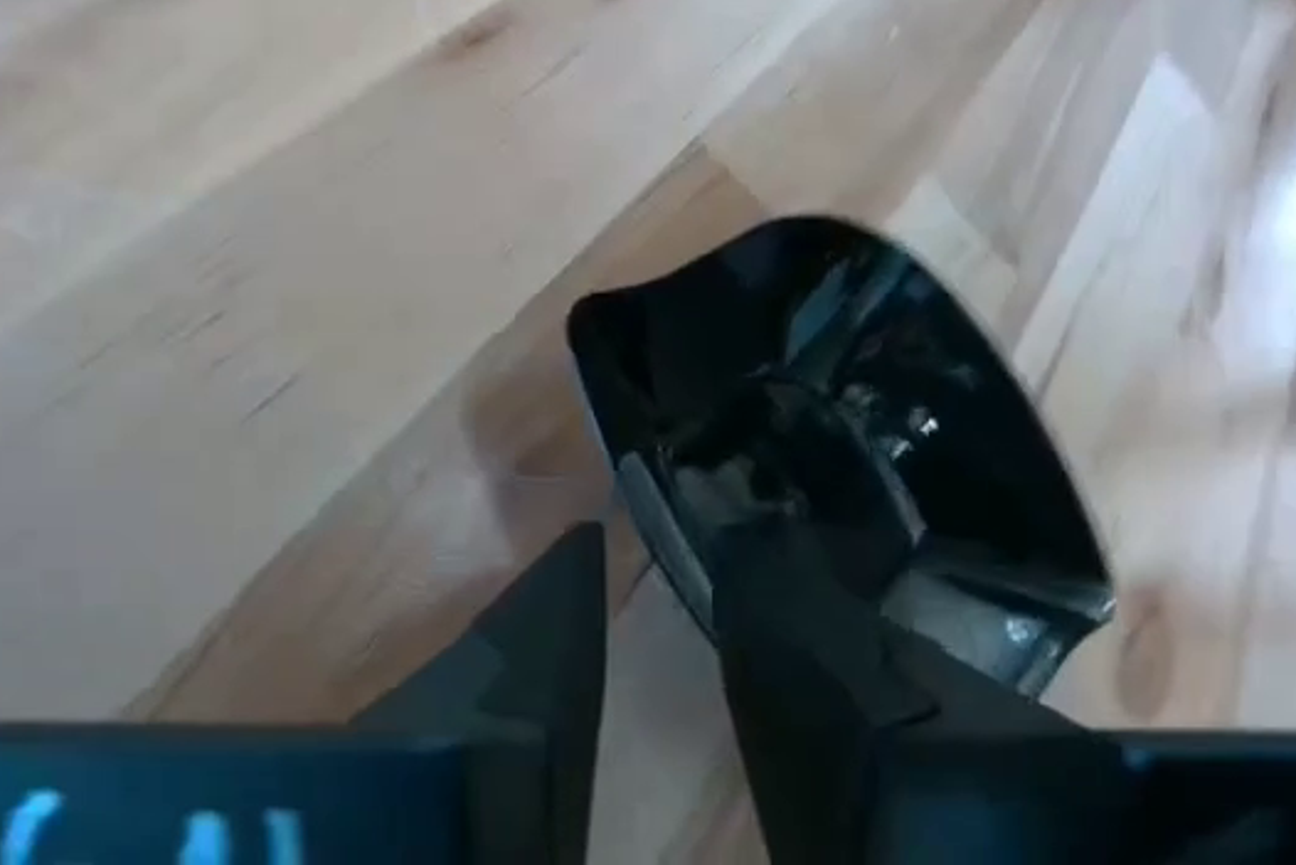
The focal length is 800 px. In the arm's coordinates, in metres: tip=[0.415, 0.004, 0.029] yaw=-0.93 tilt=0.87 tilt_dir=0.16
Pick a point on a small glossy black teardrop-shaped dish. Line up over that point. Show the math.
Small glossy black teardrop-shaped dish: at (809, 407)
Where the gripper would land: (673, 568)
Offset right in the image ≈ 0.021 m
Offset up in the image ≈ 0.026 m
Image right, in the arm's axes = (cos(yaw), sin(yaw)) = (cos(-0.93), sin(-0.93)) = (0.598, -0.802)
Image up, in the arm's axes = (-sin(yaw), cos(yaw)) = (0.802, 0.598)
Move = offset right × image right + offset up × image up = 0.021 × (0.598, -0.802) + 0.026 × (0.802, 0.598) = (0.033, -0.001) m
New position = tip + move = (0.415, 0.004) + (0.033, -0.001) = (0.448, 0.003) m
Length of the move = √(0.033² + (-0.001)²) = 0.033 m
Lined up already (within 0.02 m)? 0.033 ≥ 0.02, so no
